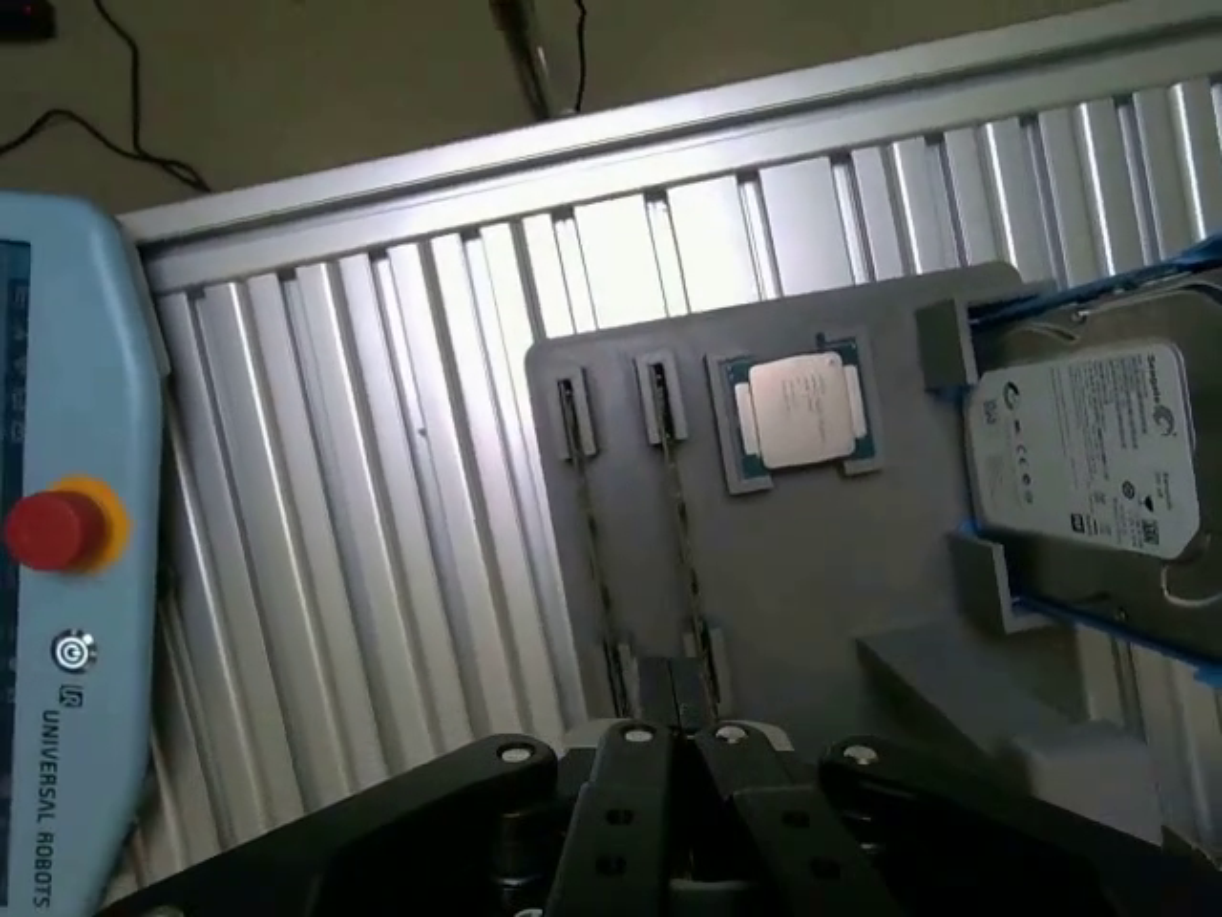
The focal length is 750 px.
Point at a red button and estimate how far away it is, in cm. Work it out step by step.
Location: (52, 526)
Edges: (55, 491), (55, 570)
Size in the image = 570 - 491 = 79 px
Real size ~ 2.8 cm
Depth = focal length * real size / size in the image = 750 * 2.8 / 79 = 26.6 cm
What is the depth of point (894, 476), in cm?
31.0
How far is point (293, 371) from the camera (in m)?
0.319
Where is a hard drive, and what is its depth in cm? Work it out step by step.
Location: (1093, 415)
Edges: (1093, 300), (1093, 618)
Size in the image = 618 - 300 = 318 px
Real size ~ 10.1 cm
Depth = focal length * real size / size in the image = 750 * 10.1 / 318 = 23.8 cm
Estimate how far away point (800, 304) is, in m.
0.309
